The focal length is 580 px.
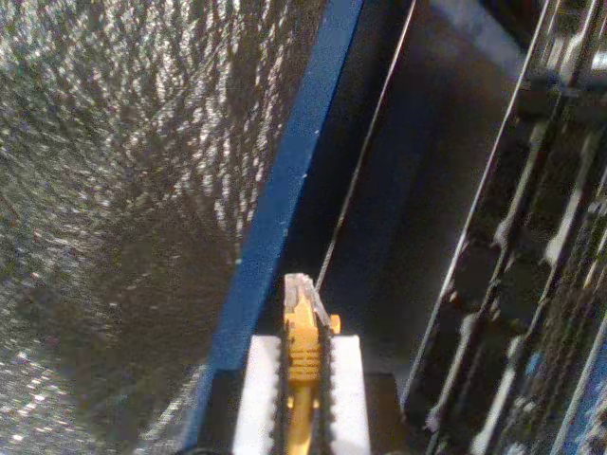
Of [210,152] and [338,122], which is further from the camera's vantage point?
[338,122]

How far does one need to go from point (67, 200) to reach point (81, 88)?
0.049m

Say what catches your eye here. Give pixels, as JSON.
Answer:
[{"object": "cable", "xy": [302, 356]}]

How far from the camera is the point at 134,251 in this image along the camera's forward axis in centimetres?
28.9

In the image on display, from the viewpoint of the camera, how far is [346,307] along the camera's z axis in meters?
0.401

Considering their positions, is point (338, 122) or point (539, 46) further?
point (338, 122)

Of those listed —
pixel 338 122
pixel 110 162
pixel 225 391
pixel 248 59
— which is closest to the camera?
pixel 225 391

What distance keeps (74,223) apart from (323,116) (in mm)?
165

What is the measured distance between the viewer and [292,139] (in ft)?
1.131

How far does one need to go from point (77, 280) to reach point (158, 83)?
99 millimetres

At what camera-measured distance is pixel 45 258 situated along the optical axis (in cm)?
25.6

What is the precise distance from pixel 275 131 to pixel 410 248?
0.122 metres

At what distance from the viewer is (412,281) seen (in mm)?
378

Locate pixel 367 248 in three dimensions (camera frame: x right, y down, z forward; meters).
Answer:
(0.039, 0.016, 0.398)

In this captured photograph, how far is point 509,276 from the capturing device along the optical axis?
313mm

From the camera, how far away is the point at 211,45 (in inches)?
11.07

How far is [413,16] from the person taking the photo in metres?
0.395

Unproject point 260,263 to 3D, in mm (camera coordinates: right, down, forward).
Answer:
(-31, 24, 360)
